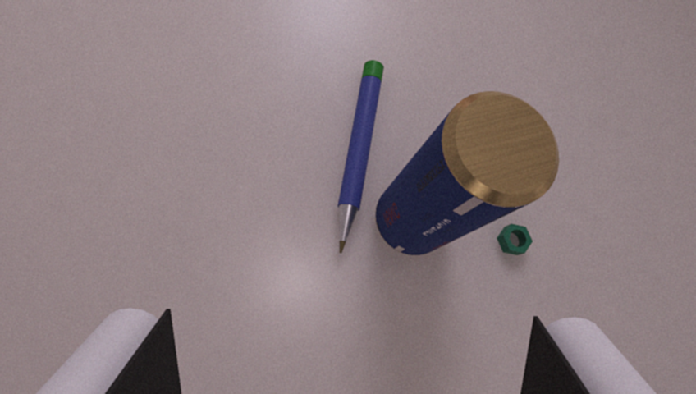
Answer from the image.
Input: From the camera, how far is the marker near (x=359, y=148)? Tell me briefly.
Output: Close to 30.3 cm.
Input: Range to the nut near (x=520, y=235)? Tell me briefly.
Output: Its depth is about 31.6 cm.
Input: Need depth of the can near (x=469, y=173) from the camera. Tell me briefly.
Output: Depth: 17.8 cm.
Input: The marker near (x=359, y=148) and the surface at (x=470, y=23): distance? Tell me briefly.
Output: Just about 16.1 cm.
